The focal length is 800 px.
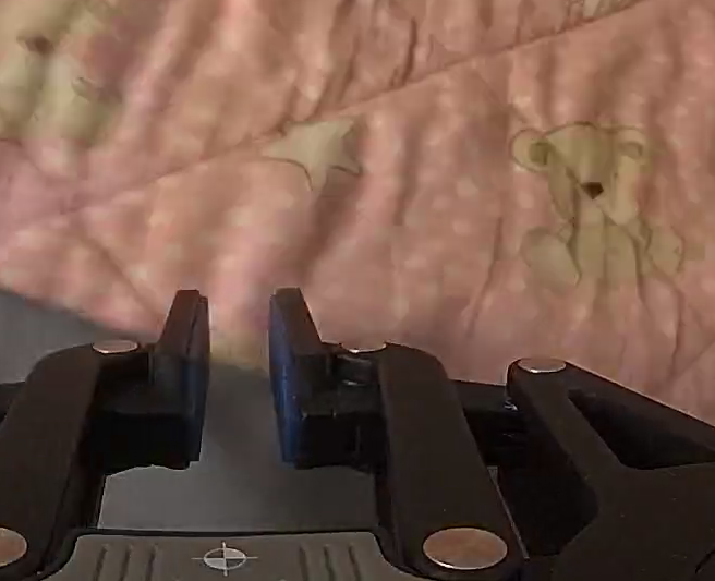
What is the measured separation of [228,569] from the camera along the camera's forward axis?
61 millimetres

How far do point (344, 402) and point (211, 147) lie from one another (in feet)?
0.427

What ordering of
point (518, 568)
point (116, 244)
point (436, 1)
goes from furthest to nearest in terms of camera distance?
point (436, 1)
point (116, 244)
point (518, 568)

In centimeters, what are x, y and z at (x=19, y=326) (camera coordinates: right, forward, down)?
(-7.6, 17.6, 1.0)

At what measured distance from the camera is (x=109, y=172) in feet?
0.663

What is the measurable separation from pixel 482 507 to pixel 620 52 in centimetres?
22.6

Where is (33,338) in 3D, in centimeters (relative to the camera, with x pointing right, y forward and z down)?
(-7.2, 17.6, 1.2)

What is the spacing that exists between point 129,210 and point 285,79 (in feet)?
0.193

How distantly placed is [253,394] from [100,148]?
0.081 metres

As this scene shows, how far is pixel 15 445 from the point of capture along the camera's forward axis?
7.3cm

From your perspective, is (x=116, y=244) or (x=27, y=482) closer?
(x=27, y=482)

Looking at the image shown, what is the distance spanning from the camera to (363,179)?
0.720 ft

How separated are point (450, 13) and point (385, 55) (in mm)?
30

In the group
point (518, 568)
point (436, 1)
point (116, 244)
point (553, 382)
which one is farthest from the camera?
point (436, 1)

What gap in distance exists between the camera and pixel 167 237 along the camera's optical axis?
0.657 ft

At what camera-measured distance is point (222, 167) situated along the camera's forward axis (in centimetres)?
21.0

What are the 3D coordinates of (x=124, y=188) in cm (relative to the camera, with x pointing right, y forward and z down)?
(-5.9, 20.1, -2.5)

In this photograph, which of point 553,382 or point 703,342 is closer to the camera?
point 553,382

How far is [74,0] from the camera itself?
0.705 feet

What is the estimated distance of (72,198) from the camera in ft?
0.646

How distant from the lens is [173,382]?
0.313 ft

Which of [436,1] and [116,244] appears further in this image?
[436,1]

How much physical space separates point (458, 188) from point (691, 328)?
0.082m
